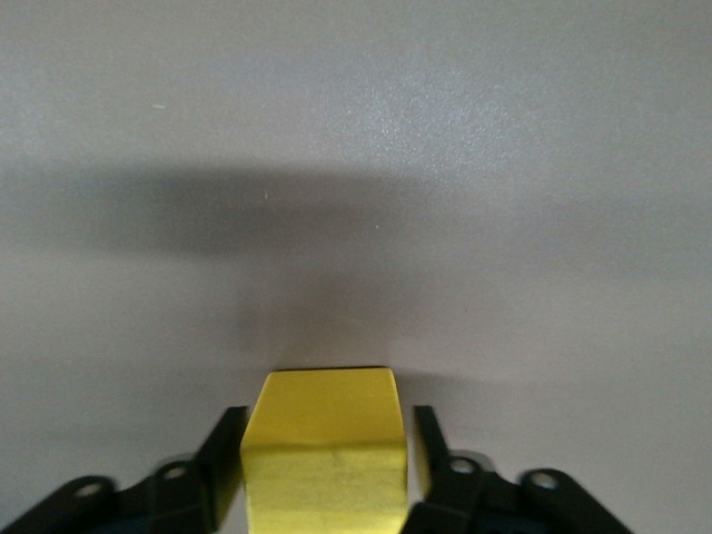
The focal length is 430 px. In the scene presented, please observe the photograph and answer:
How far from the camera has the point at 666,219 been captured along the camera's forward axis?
15.9 cm

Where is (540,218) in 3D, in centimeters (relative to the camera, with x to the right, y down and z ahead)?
(6.7, -1.8, 15.8)

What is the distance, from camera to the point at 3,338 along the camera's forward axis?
16.2cm

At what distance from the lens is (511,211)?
15.7 cm

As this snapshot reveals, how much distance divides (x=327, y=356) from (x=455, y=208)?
0.074 metres

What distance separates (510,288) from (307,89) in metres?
0.103

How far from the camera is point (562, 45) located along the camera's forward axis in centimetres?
14.5

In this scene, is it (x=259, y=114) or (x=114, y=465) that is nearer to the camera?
(x=259, y=114)

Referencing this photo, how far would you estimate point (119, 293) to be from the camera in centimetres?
16.0

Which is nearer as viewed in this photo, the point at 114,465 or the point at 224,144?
the point at 224,144

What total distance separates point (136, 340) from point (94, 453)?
0.054 meters

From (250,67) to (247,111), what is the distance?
1.4 cm

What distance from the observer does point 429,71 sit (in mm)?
145

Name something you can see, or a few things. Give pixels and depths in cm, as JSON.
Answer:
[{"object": "block", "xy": [323, 445], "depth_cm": 12.6}]

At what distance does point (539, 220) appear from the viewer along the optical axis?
158 millimetres

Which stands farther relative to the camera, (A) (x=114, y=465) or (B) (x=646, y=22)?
(A) (x=114, y=465)

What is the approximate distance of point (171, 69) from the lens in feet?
0.469

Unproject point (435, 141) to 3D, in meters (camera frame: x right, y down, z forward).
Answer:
(0.027, -0.044, 0.151)
